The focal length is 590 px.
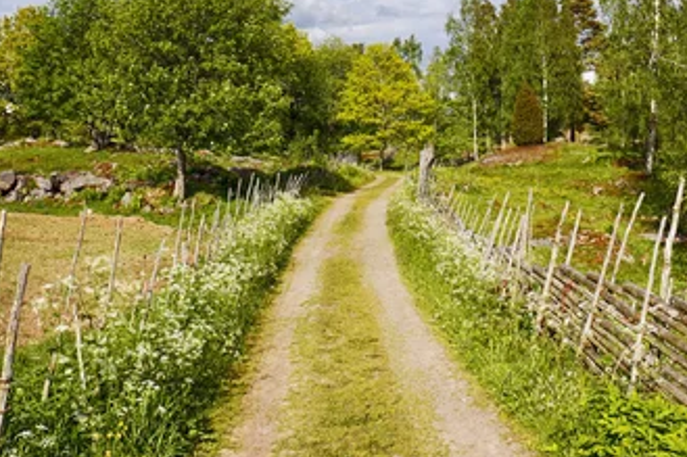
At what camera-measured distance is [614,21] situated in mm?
28166

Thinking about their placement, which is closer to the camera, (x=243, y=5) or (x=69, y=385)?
(x=69, y=385)

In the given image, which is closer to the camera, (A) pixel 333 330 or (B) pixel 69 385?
(B) pixel 69 385

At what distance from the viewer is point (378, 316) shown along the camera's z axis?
14654mm

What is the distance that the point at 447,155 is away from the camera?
191 ft

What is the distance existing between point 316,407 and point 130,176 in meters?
30.6

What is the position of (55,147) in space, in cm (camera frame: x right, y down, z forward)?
(-2101, -622, 4567)

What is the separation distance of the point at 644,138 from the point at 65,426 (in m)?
38.7

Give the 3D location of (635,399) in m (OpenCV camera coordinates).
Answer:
(3.80, 2.20, 7.62)

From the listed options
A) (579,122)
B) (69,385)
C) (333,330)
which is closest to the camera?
(69,385)

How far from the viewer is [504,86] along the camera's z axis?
5203 centimetres

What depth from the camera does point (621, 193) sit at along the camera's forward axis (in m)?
31.5

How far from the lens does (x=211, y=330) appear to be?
11.3m

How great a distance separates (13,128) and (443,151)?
39888mm

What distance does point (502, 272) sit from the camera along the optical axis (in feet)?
46.8

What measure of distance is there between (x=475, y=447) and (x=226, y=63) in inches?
1023

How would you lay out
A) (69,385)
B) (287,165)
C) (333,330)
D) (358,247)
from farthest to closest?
(287,165), (358,247), (333,330), (69,385)

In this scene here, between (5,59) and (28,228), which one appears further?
(5,59)

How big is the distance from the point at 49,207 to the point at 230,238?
2079cm

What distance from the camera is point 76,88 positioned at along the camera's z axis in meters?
41.3

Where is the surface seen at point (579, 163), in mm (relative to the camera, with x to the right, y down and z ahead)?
(17039, -4668, 40955)

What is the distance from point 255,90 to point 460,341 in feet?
77.4

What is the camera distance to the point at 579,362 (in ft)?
33.5
